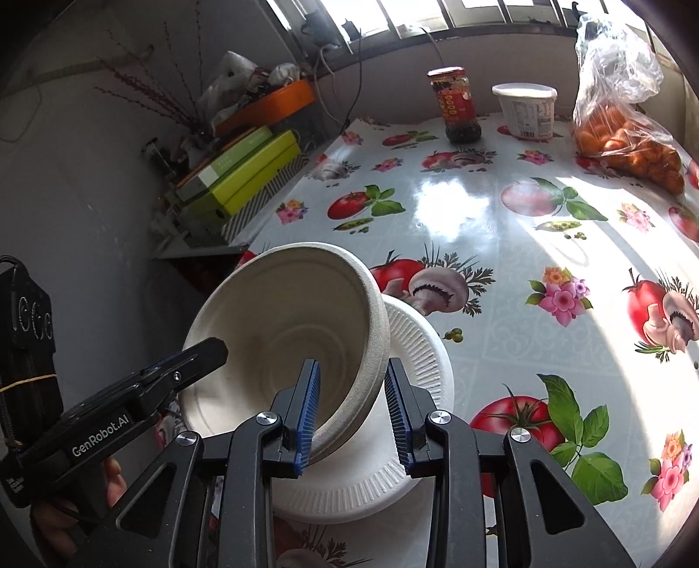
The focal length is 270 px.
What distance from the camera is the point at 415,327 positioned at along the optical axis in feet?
0.586

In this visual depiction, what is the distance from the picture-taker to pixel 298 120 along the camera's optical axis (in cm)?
60.5

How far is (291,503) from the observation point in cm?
12.4

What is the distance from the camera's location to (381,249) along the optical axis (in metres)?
0.283

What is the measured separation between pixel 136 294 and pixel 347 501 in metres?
1.085

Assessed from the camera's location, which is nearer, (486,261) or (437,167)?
(486,261)

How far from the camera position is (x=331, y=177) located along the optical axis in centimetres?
46.3

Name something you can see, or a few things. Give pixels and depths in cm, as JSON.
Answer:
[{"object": "white ribbed plate", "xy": [420, 350], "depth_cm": 16.9}, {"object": "white tub", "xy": [527, 109], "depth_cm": 27.1}, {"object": "printed tablecloth", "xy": [503, 245], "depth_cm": 21.7}, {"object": "sauce jar", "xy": [457, 105], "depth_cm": 32.4}]

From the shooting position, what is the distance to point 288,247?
16.5 centimetres

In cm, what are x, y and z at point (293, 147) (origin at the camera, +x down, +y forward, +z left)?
(-37.2, 58.5, 13.8)

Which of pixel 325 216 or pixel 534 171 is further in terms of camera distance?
pixel 325 216

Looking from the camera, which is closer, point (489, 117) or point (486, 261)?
point (486, 261)

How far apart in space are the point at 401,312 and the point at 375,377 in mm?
99

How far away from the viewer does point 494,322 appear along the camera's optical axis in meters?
0.179

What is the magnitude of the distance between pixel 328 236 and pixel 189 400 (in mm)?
264

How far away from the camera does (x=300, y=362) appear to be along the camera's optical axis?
6.69 inches

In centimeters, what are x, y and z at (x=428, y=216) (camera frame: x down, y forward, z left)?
(-9.1, 28.5, -9.0)

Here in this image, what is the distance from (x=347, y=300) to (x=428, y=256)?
0.430 feet
